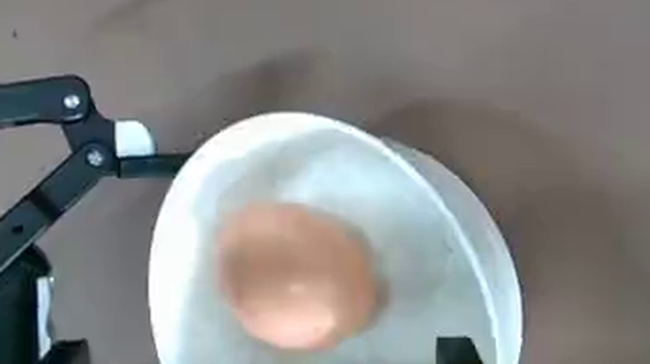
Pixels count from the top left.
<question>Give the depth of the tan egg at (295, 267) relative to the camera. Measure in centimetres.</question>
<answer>Maybe 21.4 cm.</answer>
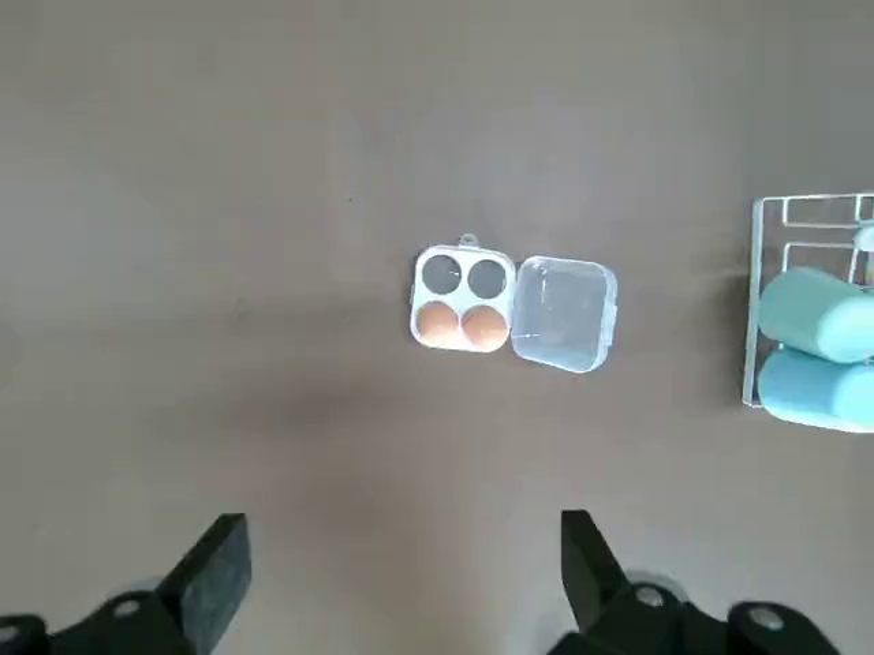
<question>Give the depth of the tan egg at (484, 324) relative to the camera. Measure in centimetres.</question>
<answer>Maybe 53.0 cm.</answer>
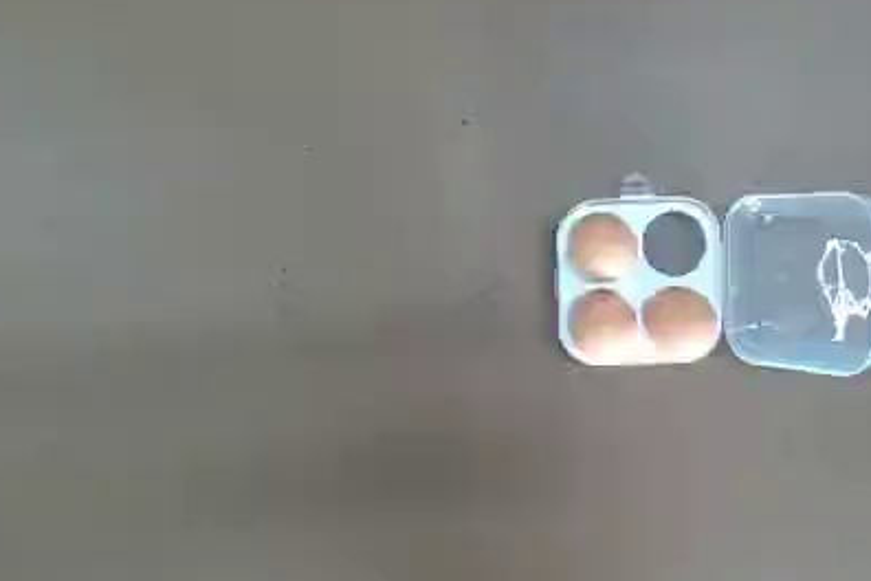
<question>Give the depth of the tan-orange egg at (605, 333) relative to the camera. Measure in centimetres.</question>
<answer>Maybe 51.8 cm.</answer>
